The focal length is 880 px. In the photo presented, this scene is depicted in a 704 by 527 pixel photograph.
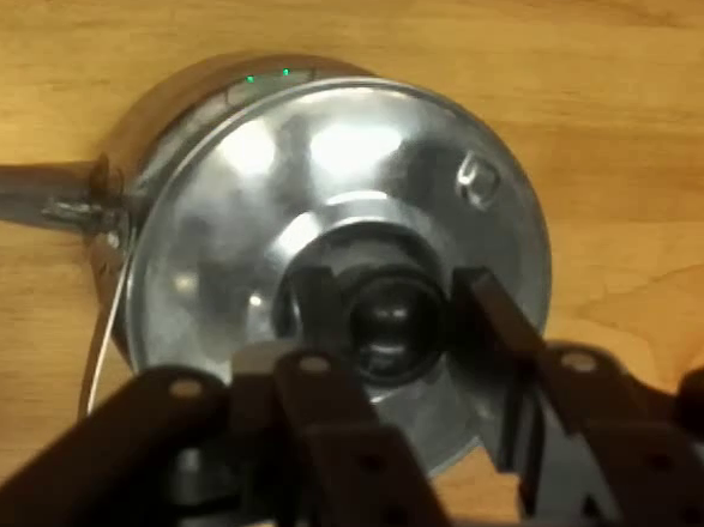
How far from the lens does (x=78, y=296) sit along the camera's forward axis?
29.3cm

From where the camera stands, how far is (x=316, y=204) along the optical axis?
0.180m

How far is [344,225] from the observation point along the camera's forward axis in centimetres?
18.0

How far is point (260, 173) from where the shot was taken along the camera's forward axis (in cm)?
17.8

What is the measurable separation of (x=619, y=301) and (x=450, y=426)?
0.665 feet

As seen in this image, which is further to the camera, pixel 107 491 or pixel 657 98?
pixel 657 98

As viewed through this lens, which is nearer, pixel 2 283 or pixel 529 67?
pixel 2 283

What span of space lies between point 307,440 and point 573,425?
38mm

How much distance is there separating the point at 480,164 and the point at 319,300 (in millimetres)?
57

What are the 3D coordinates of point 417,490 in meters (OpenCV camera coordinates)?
(0.007, 0.024, 0.095)

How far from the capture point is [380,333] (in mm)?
166

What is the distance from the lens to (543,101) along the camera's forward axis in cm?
33.8

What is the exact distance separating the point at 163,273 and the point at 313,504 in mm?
94

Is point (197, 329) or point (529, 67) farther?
point (529, 67)

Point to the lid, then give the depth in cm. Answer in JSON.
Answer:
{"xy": [246, 237], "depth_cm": 17.9}

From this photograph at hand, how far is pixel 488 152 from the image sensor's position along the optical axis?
0.191 metres

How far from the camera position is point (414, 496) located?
3.68 inches

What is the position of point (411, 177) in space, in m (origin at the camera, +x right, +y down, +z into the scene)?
(0.012, -0.018, 0.186)
